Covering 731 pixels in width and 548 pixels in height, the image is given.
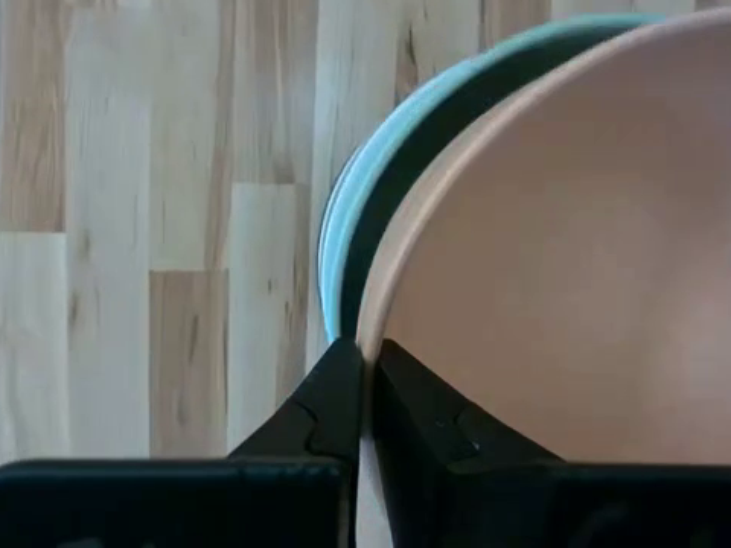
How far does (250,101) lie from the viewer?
10.53 inches

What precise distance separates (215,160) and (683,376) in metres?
0.233

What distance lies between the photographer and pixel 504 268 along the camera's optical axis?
5.92 inches

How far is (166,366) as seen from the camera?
0.888ft

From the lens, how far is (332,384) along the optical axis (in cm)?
8.1

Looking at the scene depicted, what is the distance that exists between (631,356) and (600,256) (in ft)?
0.126

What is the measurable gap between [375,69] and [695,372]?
0.210m

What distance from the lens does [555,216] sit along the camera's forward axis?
0.502ft

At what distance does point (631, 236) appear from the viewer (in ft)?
0.533

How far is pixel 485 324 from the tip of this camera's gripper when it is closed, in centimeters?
5.3

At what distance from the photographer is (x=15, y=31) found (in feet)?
0.795

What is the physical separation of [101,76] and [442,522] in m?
0.278

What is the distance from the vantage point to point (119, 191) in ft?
0.848

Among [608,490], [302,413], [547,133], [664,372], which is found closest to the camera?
[608,490]

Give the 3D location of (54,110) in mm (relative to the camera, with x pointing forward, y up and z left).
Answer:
(249, 87, 166)

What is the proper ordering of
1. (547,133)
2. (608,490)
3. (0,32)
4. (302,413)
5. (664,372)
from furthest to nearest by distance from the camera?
(0,32)
(664,372)
(547,133)
(302,413)
(608,490)

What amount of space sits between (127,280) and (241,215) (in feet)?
0.239

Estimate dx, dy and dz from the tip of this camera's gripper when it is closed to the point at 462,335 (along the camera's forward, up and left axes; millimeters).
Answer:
(36, 2, -26)

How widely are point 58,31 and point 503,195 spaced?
249 millimetres

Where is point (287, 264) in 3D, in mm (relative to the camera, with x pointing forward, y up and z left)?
(279, 6, 45)

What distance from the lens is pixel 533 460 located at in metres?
0.061

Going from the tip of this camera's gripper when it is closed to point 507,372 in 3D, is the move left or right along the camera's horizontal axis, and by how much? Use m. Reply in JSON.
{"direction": "right", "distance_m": 0.043}

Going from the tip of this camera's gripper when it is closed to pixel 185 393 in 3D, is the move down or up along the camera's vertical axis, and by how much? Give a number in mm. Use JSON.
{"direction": "down", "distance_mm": 48}

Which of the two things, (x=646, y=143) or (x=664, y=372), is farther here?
(x=664, y=372)

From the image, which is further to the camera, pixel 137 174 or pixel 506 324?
pixel 137 174

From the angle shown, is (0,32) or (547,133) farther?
(0,32)

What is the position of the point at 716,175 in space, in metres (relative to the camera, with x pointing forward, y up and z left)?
(0.158, 0.030, -0.107)
